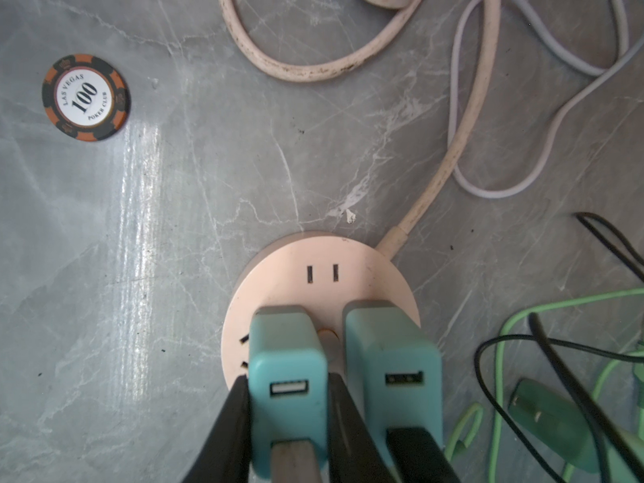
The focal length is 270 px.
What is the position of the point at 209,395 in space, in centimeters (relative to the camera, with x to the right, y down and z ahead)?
(-6.6, 8.3, 15.1)

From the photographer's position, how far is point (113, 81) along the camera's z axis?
125 mm

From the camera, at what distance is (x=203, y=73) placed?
13.6 centimetres

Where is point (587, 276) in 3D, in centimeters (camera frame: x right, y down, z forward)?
(17.6, 2.2, 20.5)

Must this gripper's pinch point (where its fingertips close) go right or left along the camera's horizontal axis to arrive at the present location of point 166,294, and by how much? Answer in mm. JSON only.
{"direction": "left", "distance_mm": 76}

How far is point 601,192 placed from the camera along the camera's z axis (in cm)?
20.1

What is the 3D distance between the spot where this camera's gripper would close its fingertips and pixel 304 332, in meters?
0.019

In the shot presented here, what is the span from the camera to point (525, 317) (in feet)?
0.642

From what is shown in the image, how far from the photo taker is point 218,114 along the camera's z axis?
0.140 meters

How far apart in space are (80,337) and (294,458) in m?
0.135

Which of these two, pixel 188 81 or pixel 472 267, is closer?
pixel 188 81

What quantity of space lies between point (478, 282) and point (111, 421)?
23.1 centimetres

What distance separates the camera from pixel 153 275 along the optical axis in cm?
13.8

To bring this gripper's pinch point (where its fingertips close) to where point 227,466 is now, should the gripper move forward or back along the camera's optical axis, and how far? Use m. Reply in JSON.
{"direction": "back", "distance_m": 0.037}

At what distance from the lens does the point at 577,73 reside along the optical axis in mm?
190

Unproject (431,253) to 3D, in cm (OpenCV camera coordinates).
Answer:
(6.6, 0.7, 17.7)

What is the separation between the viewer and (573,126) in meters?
0.192

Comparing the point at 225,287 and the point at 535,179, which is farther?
the point at 535,179

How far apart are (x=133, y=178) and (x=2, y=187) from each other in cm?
6.4

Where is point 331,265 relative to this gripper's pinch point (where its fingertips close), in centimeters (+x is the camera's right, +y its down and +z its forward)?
(1.5, -3.8, 3.6)

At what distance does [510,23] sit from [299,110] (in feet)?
0.459

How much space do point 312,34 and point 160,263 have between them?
5.70 inches

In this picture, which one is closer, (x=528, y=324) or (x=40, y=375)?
(x=40, y=375)

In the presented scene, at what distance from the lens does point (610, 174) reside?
0.662 feet

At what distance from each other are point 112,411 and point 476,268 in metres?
0.229
